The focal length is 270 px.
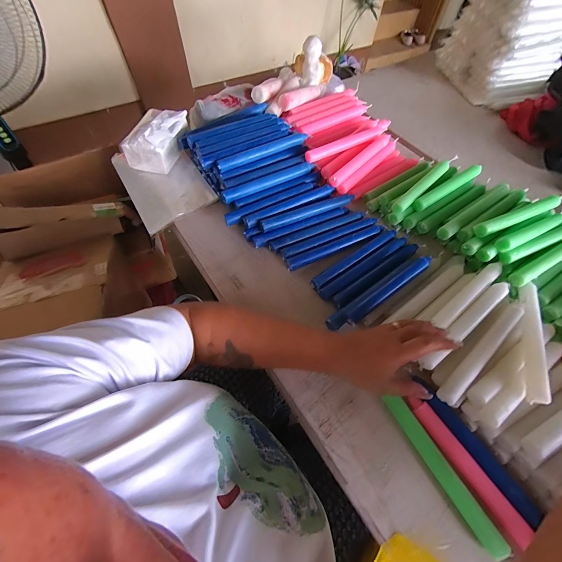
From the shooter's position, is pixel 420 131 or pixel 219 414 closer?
pixel 219 414

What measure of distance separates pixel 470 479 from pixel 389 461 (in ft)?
0.374

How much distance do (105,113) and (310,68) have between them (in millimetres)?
1511

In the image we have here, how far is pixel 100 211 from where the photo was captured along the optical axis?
71.2cm

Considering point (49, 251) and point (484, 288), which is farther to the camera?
point (49, 251)

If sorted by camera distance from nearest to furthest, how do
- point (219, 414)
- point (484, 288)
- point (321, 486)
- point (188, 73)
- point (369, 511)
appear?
point (219, 414) → point (369, 511) → point (484, 288) → point (321, 486) → point (188, 73)

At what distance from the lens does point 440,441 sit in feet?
1.290

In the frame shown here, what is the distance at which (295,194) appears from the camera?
53.2cm

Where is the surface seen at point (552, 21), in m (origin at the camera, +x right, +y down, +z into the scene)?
(0.656, -0.628, 0.652)

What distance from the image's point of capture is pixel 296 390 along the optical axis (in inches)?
15.16

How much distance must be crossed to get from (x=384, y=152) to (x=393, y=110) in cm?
25.0

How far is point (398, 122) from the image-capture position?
0.724 m

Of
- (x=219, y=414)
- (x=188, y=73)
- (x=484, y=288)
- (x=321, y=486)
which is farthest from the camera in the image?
(x=188, y=73)

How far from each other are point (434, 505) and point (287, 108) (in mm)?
761

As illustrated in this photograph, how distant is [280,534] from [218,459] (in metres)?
0.075

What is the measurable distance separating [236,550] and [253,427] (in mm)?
123

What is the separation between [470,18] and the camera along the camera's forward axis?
29.56 inches

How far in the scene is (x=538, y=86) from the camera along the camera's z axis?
2.687 ft

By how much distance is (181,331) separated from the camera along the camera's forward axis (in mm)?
321

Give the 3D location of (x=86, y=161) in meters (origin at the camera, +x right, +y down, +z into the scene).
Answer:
(-0.547, -0.338, 0.760)

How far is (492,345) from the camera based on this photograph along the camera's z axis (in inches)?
14.33

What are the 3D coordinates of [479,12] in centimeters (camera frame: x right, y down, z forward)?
(53.3, -71.9, 72.3)
